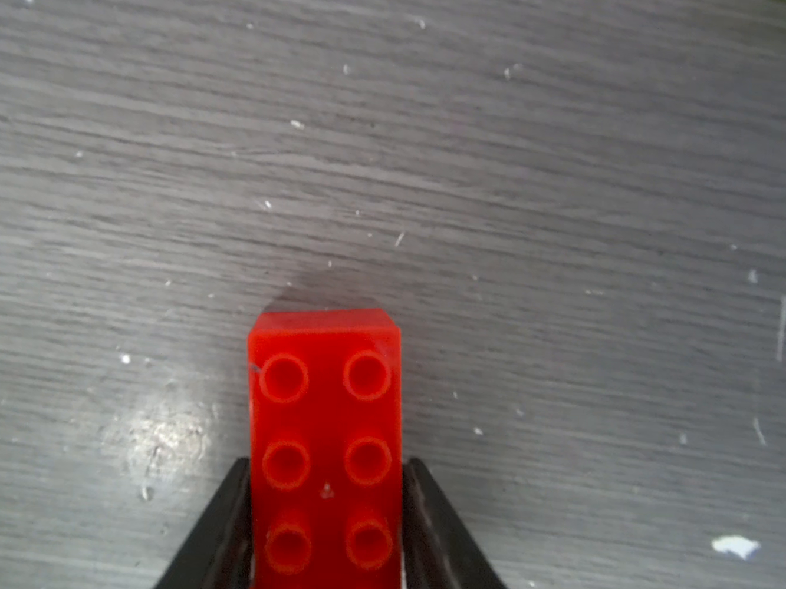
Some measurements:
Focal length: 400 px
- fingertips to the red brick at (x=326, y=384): 3.5 cm
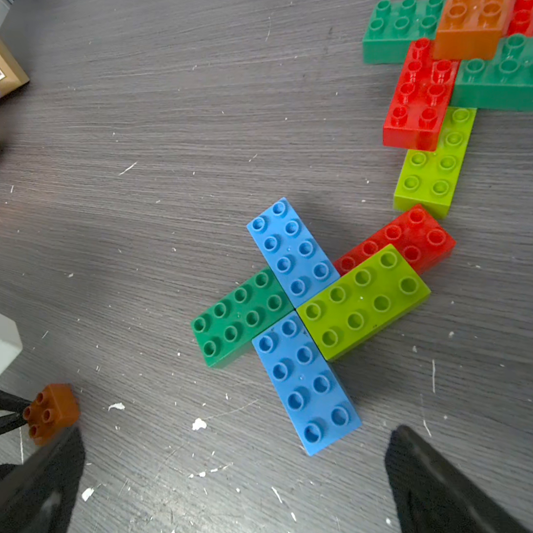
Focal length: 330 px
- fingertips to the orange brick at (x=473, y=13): 23.9 cm
